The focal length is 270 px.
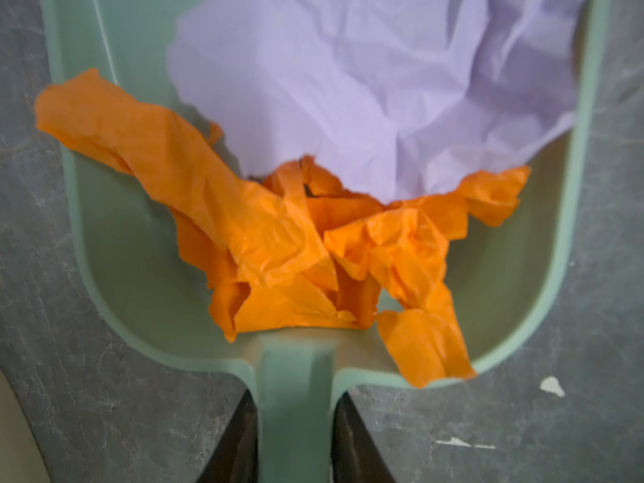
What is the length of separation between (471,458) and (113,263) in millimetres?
174

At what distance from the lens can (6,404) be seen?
0.455 ft

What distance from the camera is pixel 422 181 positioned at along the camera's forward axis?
0.225ft

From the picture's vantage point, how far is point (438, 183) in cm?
6.8

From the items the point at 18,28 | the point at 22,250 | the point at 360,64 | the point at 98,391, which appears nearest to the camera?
the point at 360,64

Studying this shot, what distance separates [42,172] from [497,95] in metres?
0.165

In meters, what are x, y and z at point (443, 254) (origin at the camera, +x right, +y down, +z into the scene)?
(0.030, 0.003, 0.070)

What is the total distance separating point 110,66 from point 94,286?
0.222 ft

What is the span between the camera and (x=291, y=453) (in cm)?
8.0

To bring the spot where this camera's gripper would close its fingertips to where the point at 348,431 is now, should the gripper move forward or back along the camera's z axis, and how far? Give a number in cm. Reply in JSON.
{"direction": "back", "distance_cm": 2.1}

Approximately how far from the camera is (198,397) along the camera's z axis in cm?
13.5

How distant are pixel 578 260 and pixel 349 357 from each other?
0.090 metres

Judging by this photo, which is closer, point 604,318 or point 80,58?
point 80,58

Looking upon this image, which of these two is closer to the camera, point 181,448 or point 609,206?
point 609,206

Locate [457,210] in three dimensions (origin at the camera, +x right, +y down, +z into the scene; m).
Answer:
(0.036, -0.008, 0.078)

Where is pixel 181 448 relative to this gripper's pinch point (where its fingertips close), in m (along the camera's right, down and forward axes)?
(-0.072, 0.060, 0.054)

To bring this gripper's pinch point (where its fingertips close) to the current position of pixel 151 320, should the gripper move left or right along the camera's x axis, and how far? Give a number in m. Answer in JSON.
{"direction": "left", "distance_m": 0.049}

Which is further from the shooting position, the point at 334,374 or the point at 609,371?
the point at 609,371

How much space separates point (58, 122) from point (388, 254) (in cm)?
9.3

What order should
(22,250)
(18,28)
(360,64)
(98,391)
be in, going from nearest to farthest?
(360,64) → (18,28) → (22,250) → (98,391)

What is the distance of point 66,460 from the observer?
6.22 inches

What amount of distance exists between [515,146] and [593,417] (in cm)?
12.9

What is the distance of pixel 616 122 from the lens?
93 millimetres

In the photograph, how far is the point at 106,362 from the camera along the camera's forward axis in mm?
133

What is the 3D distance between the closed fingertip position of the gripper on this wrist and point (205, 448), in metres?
0.096

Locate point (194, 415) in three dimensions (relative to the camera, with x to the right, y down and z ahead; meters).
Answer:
(-0.069, 0.088, 0.139)

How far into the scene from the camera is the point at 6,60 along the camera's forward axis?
9.4 cm
